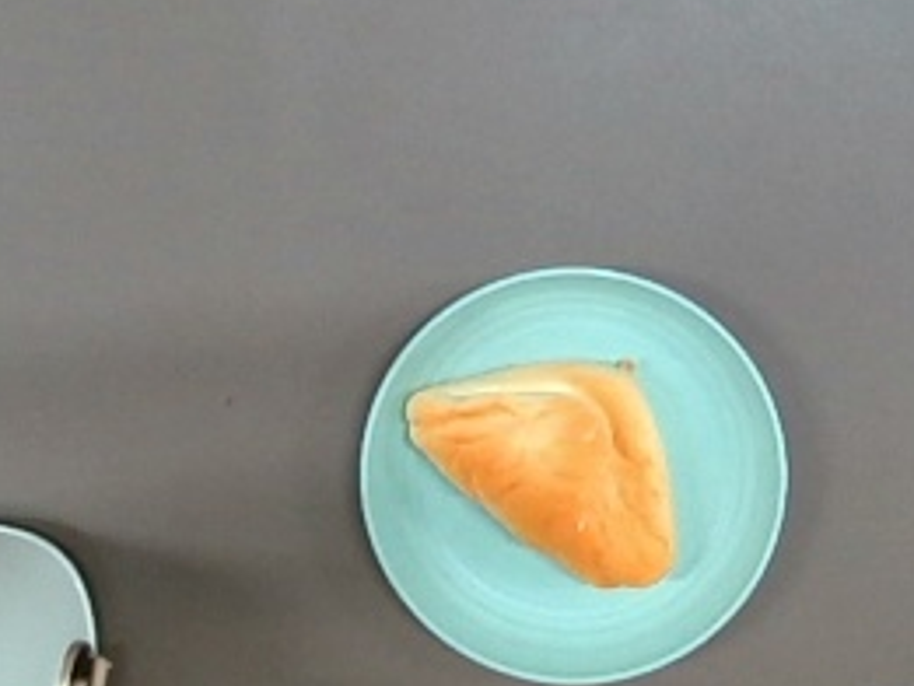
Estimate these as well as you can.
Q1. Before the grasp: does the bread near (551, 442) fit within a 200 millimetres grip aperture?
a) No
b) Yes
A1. b) Yes

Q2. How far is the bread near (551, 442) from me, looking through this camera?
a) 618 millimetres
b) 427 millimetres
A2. a) 618 millimetres

